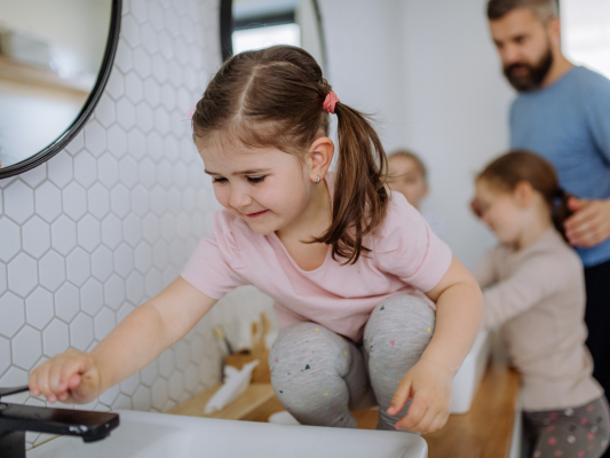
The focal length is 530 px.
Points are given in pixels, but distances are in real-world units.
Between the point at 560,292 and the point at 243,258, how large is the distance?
3.10 ft

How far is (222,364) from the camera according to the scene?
1159mm

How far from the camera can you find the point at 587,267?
146 centimetres

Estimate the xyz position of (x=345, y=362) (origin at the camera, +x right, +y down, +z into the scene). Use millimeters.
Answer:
(61, 204, 804)

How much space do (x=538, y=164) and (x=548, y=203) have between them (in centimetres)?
11

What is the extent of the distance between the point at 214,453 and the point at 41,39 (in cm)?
59

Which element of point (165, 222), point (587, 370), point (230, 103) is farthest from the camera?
point (587, 370)

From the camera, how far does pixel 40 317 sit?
746 mm

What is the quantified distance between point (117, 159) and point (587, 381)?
1.22 metres

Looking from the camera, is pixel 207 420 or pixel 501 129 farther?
pixel 501 129

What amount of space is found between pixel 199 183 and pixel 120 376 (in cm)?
56

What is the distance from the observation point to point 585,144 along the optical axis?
58.4 inches

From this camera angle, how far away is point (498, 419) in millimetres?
1081

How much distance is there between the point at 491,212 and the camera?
154cm

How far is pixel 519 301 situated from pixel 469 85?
4.34ft

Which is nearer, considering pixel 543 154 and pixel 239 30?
pixel 239 30

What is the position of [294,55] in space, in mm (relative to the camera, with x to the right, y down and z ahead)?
(-14, -242, 733)

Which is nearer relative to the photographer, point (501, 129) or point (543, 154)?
point (543, 154)

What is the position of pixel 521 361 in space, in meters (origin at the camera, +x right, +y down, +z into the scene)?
(0.58, 0.35, 1.41)

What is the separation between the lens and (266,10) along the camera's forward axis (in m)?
1.26

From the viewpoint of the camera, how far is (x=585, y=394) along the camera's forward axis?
1305mm

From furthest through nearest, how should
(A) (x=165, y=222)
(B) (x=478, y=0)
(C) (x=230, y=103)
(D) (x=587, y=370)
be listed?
(B) (x=478, y=0) > (D) (x=587, y=370) > (A) (x=165, y=222) > (C) (x=230, y=103)

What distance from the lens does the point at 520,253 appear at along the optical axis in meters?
1.46
